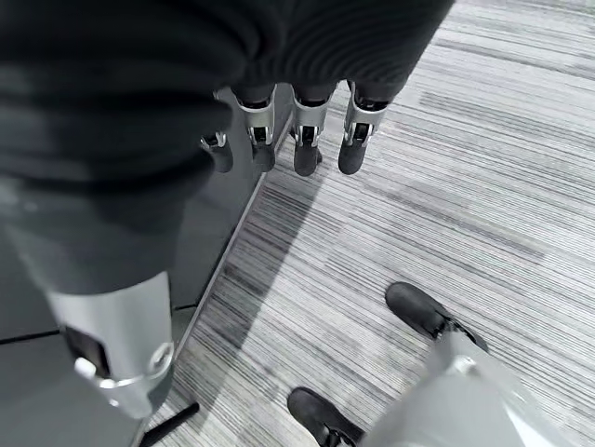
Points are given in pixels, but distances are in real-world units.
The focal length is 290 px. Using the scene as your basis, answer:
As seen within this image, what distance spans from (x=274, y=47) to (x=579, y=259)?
66.5 centimetres

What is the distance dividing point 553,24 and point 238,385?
0.97 meters

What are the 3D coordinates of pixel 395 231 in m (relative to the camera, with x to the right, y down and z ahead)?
(0.228, -0.012, 0.600)

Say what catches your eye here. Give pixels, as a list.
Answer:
- floor (484, 168)

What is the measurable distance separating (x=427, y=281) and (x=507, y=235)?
0.523 ft

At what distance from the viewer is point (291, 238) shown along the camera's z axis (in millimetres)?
674

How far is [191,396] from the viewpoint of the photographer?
2.323ft

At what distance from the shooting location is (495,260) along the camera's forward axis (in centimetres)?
53.6

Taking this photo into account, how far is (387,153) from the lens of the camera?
627 millimetres

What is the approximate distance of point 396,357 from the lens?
0.57m

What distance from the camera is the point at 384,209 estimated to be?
61.3cm

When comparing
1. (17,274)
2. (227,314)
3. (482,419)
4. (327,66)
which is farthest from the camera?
(227,314)

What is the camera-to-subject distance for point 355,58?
0.251 ft

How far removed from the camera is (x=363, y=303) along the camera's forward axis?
603 mm

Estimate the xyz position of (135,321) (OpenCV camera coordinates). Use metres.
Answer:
(-0.035, 0.020, 0.070)

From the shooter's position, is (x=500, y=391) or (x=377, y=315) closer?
(x=500, y=391)

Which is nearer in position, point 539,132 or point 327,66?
point 327,66

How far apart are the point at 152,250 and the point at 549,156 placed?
70.3 cm
